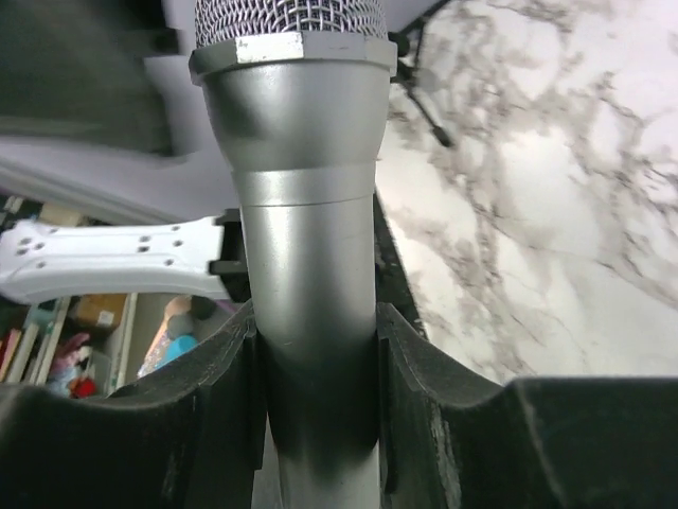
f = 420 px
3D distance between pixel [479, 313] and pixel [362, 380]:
231 millimetres
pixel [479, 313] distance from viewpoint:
319 millimetres
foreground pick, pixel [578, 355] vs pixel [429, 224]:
Pixel [578, 355]
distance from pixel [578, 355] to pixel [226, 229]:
282 millimetres
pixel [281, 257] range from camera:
100 millimetres
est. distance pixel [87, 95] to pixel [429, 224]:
343 millimetres
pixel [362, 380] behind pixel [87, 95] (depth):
41 millimetres
